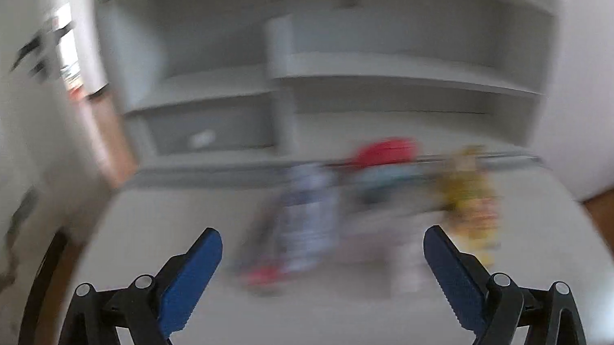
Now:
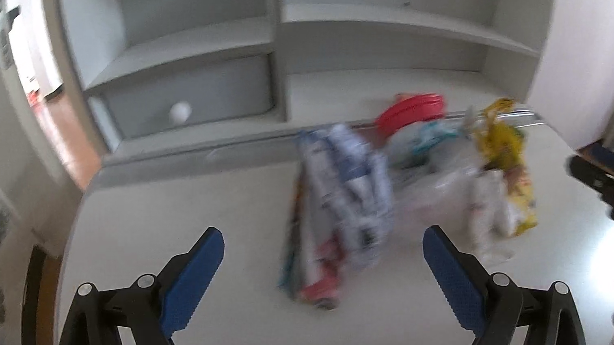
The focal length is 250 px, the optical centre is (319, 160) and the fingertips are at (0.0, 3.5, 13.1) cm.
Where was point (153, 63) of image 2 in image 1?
[180, 99]
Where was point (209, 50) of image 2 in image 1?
[225, 95]
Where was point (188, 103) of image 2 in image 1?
[208, 133]
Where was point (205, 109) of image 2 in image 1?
[222, 138]
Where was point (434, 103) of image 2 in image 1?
[400, 149]
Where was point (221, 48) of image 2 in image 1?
[233, 94]
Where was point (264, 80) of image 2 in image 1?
[270, 119]
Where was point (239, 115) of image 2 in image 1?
[251, 145]
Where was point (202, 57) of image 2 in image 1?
[219, 100]
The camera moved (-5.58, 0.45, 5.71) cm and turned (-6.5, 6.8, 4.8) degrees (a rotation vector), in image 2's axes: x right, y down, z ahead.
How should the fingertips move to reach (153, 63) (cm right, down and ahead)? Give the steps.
In image 1: (180, 99)
Lens distortion: too large to triangulate
Estimated depth ≈ 21.4 cm
Right of the camera ≈ -18.2 cm
Down from the camera ≈ -10.6 cm
From the fingertips = (right, down, depth) - fingertips = (-18.2, -10.6, 21.4) - (0.0, 3.5, 13.1) = (-18.2, -14.1, 8.3) cm
Is that point where the fingertips would close? no
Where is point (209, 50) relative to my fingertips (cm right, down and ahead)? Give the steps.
In image 1: (225, 95)
Lens distortion: too large to triangulate
Estimated depth ≈ 22.3 cm
Right of the camera ≈ -11.4 cm
Down from the camera ≈ -11.4 cm
From the fingertips = (right, down, depth) - fingertips = (-11.4, -11.4, 22.3) - (0.0, 3.5, 13.1) = (-11.4, -14.9, 9.2) cm
Is that point where the fingertips would close? no
